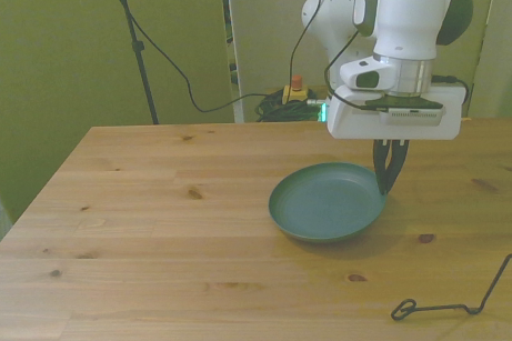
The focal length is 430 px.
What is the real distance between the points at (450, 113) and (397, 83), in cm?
11.0
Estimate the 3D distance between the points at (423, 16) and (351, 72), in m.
0.12
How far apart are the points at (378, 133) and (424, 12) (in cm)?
17.8
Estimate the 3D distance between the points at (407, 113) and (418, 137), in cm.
4.3
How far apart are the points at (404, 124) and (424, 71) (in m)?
0.09
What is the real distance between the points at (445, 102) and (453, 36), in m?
0.11
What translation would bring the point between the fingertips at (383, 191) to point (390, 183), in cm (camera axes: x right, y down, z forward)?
0.7, -1.4, -1.7
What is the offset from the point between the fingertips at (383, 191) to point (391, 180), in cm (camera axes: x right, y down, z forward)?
0.8, -1.9, -2.0
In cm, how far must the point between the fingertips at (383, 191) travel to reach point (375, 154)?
6.6
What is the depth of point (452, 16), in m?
0.63
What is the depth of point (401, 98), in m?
0.60
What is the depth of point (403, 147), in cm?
65.6
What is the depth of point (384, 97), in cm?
61.4
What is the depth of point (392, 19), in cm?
55.9
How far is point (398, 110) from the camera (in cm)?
62.6
